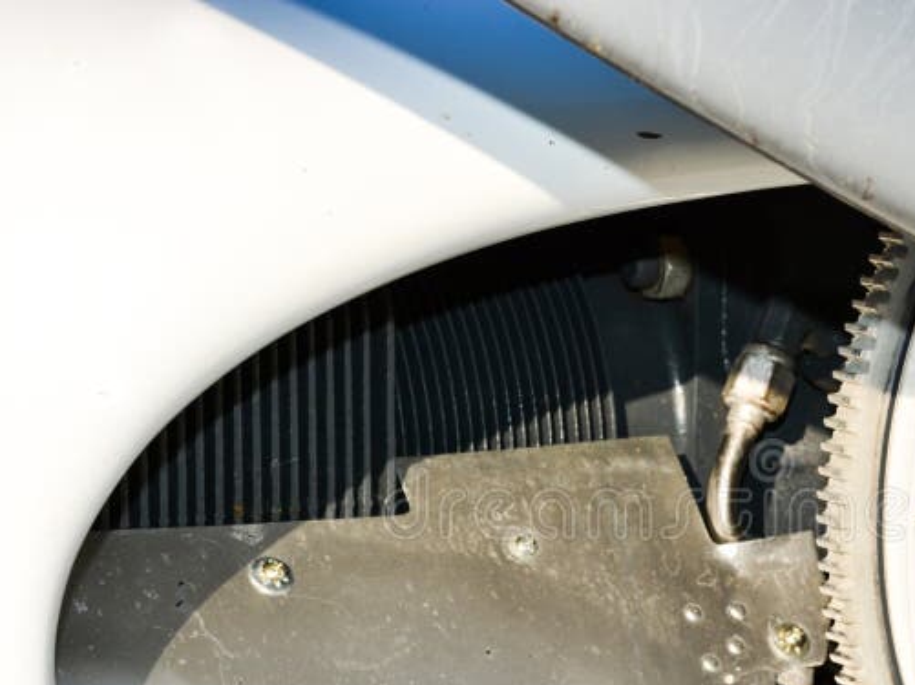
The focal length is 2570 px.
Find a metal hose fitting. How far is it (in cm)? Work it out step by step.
Position in the image: (746, 426)
Edges: (715, 537), (769, 344)
Span in pixels = √((769 − 715)² + (537 − 344)²) = 200 px
True span ≈ 8.2 cm
Distance = focal length × true span ÷ span in pixels = 2570 × 8.2 ÷ 200 = 105.4 cm
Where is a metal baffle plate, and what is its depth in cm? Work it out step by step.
Position in the image: (448, 663)
Edges: (59, 674), (820, 653)
Span in pixels = √((820 − 59)² + (674 − 653)²) = 761 px
True span ≈ 29.0 cm
Distance = focal length × true span ÷ span in pixels = 2570 × 29.0 ÷ 761 = 97.9 cm
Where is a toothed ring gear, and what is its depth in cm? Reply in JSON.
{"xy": [864, 569], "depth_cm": 91.8}
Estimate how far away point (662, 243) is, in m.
1.110
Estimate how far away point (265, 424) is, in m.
0.994
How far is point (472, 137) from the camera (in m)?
0.811
